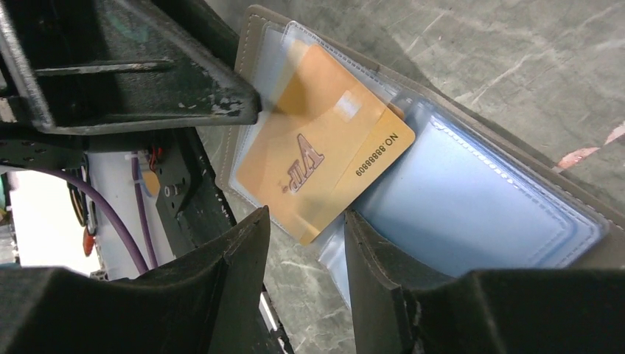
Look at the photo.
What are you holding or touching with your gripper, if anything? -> It seems to be touching the pocket holder, around the orange card
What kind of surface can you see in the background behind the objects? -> A grey, marbled surface
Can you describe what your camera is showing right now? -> Black gripper fingers are near an orange card with a large letter A and a number on it, in a clear pocket of a grey-edged holder next to a pale blue pocket, over a grey marbled surface.
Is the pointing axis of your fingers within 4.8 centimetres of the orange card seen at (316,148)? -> Yep
